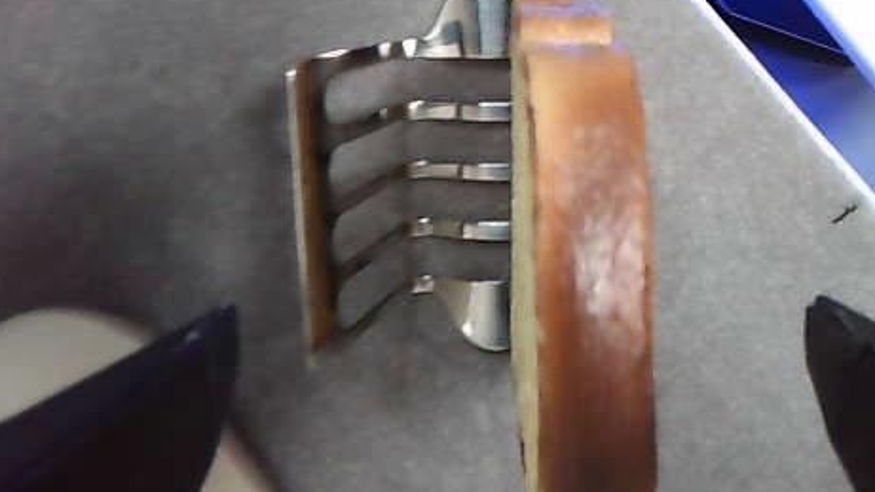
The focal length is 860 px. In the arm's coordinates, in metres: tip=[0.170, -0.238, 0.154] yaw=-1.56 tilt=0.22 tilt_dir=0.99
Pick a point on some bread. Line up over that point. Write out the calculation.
Bread: at (587, 268)
Going straight down, the gripper lands at: (529, 362)
Error right in the image ≈ 0.008 m
Error up in the image ≈ 0.015 m
Image right, in the arm's axes = (cos(yaw), sin(yaw)) = (cos(-1.56), sin(-1.56)) = (0.011, -1.000)
Image up, in the arm's axes = (-sin(yaw), cos(yaw)) = (1.000, 0.011)
Move = error right × image right + error up × image up = 0.008 × (0.011, -1.000) + 0.015 × (1.000, 0.011) = (0.015, -0.008) m
Target = tip + move = (0.170, -0.238) + (0.015, -0.008) = (0.185, -0.246) m
Distance to move = √(0.015² + (-0.008)²) = 0.017 m
Lined up to begin with (within 0.02 m)? 0.017 < 0.02, so yes
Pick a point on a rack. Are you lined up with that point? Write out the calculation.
Rack: at (386, 173)
Going straight down, the gripper lands at: (529, 362)
Error right in the image ≈ -0.071 m
Error up in the image ≈ -0.011 m, after correcting for the viewing angle (in raw pixels, the point is above the landing spot)
Image right, in the arm's axes = (cos(yaw), sin(yaw)) = (cos(-1.56), sin(-1.56)) = (0.011, -1.000)
Image up, in the arm's axes = (-sin(yaw), cos(yaw)) = (1.000, 0.011)
Move = error right × image right + error up × image up = -0.071 × (0.011, -1.000) + (-0.011) × (1.000, 0.011) = (-0.012, 0.071) m
Target = tip + move = (0.170, -0.238) + (-0.012, 0.071) = (0.158, -0.167) m
Distance to move = √((-0.012)² + 0.071²) = 0.072 m
Lined up (within 0.02 m)? 0.072 ≥ 0.02, so no
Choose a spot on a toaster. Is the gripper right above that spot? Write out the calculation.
Toaster: at (16, 363)
Going straight down, the gripper lands at: (529, 362)
Error right in the image ≈ -0.160 m
Error up in the image ≈ -0.053 m
Image right, in the arm's axes = (cos(yaw), sin(yaw)) = (cos(-1.56), sin(-1.56)) = (0.011, -1.000)
Image up, in the arm's axes = (-sin(yaw), cos(yaw)) = (1.000, 0.011)
Move = error right × image right + error up × image up = -0.160 × (0.011, -1.000) + (-0.053) × (1.000, 0.011) = (-0.055, 0.159) m
Target = tip + move = (0.170, -0.238) + (-0.055, 0.159) = (0.115, -0.079) m
Distance to move = √((-0.055)² + 0.159²) = 0.168 m
Lined up (within 0.02 m)? 0.168 ≥ 0.02, so no
